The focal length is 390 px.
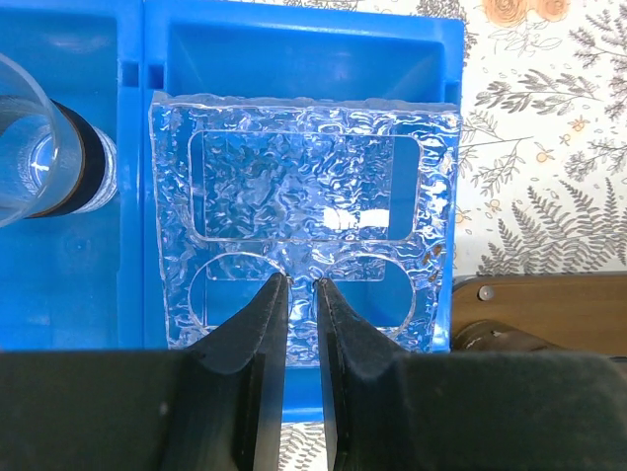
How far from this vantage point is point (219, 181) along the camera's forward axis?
13.2 cm

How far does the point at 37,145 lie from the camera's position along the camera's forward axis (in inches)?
9.57

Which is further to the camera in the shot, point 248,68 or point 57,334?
point 57,334

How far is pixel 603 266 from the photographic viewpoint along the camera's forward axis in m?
0.335

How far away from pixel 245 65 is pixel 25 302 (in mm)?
229

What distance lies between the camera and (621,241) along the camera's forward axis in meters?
0.336

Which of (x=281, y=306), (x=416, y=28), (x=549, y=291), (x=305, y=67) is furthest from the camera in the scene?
(x=549, y=291)

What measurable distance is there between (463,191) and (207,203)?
0.242 metres

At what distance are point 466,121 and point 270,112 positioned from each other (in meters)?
0.236

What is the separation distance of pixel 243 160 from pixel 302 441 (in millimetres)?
261

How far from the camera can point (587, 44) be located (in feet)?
1.054

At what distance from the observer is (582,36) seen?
1.050 ft

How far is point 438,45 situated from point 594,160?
22.5 cm

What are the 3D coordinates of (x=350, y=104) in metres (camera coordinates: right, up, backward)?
(0.012, 0.044, -0.131)

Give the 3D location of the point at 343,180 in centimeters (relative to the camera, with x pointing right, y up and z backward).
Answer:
(1.1, 2.0, -13.8)

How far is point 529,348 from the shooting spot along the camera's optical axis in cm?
23.0

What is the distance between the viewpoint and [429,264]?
0.456 ft

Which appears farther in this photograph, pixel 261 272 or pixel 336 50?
pixel 336 50

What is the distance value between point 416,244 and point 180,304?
0.089 meters

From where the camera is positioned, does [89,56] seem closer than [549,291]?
Yes

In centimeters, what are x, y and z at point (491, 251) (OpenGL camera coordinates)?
(14.7, -1.3, -32.1)

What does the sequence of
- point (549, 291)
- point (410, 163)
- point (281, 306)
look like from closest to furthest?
point (281, 306)
point (410, 163)
point (549, 291)

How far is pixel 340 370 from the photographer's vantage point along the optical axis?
6.1 centimetres
